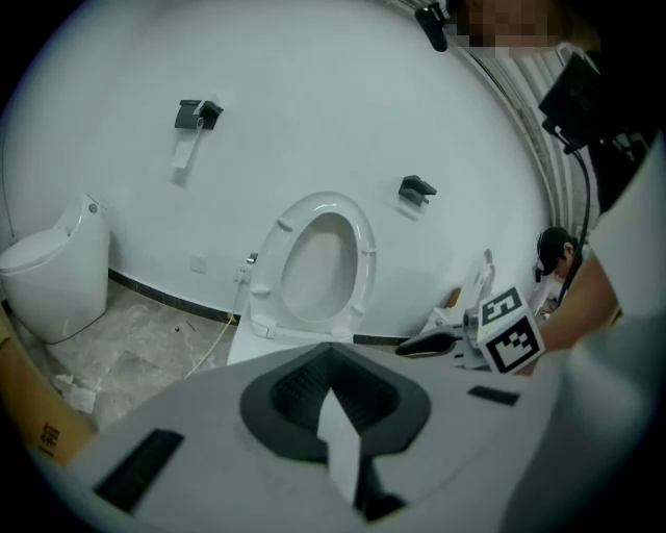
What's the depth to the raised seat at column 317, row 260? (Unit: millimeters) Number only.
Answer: 484
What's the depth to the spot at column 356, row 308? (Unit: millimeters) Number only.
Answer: 475
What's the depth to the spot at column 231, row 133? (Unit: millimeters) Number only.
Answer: 508
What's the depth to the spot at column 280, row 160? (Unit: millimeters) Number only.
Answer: 606
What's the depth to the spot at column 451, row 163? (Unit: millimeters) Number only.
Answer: 756
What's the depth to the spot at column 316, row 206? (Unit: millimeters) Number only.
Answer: 411
